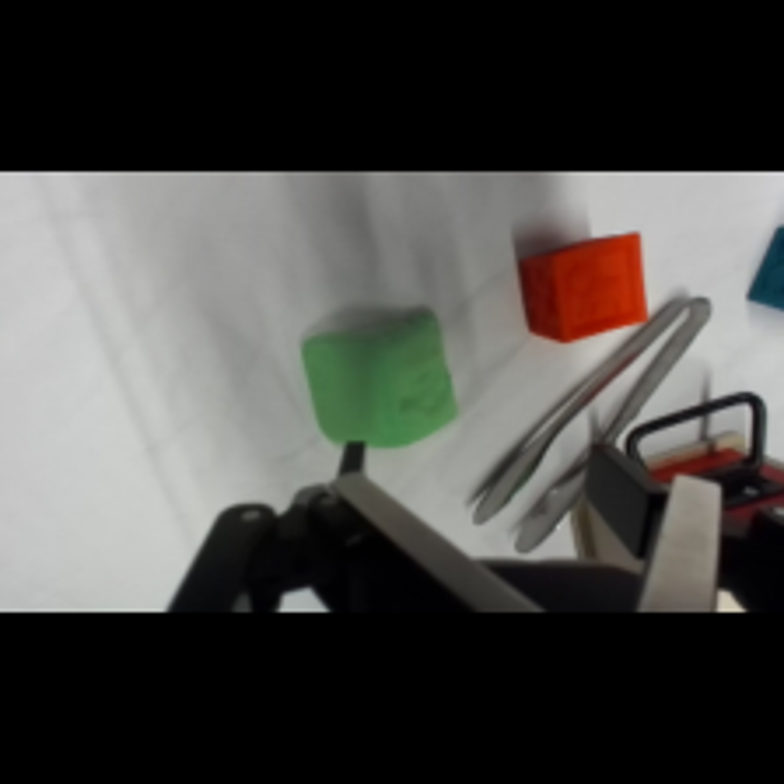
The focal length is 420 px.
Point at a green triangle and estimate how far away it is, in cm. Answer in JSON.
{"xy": [379, 376], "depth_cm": 26.0}
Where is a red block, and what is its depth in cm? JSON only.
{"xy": [582, 285], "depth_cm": 26.0}
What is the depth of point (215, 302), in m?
0.285
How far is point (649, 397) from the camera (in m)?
0.323
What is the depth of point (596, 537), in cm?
34.4
